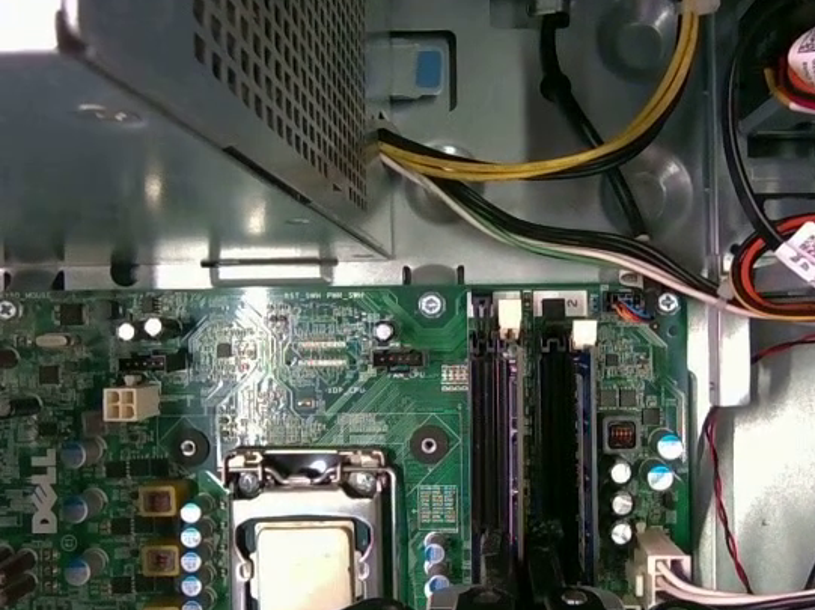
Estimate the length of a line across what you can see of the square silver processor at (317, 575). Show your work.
Physical size: about 3.1 cm
Opposite edges: (253, 575), (354, 575)
Apparent size = 354 - 253 = 101 px
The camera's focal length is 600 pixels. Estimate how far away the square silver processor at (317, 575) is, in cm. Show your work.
Depth = focal length * physical size / apparent size = 600 * 3.1 / 101 = 18.4 cm
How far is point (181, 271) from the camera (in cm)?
18.9
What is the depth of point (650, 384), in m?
0.183
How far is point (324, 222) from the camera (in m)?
0.123
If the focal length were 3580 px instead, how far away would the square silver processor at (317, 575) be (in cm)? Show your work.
Depth = focal length * physical size / apparent size = 3580 * 3.1 / 101 = 109.9 cm
